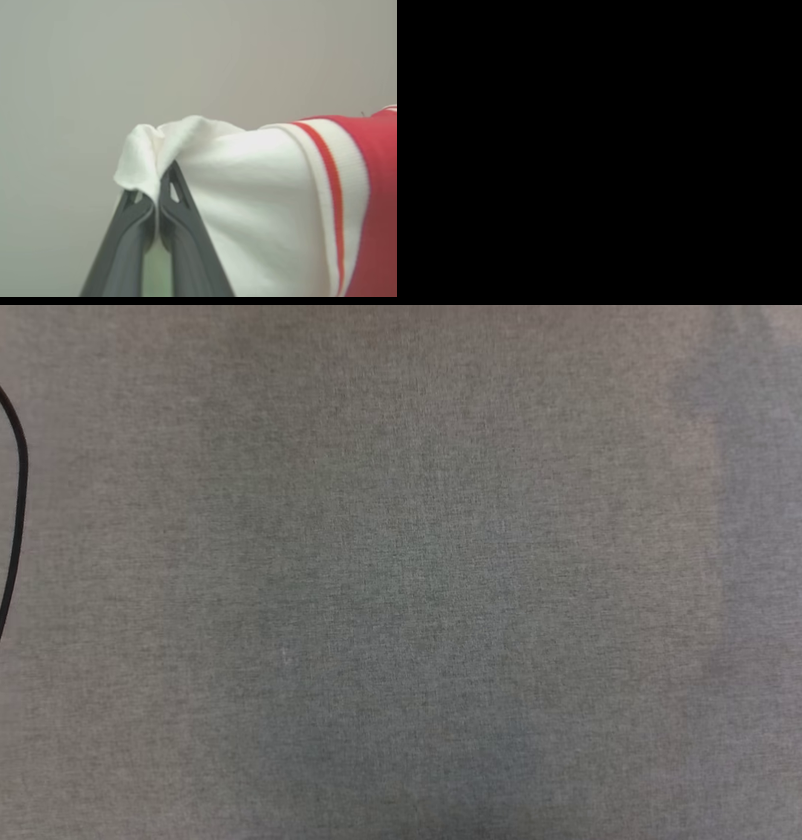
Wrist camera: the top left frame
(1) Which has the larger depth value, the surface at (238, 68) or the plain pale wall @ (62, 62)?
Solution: The surface at (238, 68).
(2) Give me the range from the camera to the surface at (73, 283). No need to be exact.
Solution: About 34 cm.
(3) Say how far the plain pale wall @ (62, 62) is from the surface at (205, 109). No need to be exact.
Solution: About 16 cm.
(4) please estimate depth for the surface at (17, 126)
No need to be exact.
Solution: About 27 cm.
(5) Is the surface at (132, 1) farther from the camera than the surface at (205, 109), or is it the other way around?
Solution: The surface at (205, 109).
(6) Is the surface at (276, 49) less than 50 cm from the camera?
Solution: Yes.
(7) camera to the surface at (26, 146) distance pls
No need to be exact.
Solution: About 28 cm.
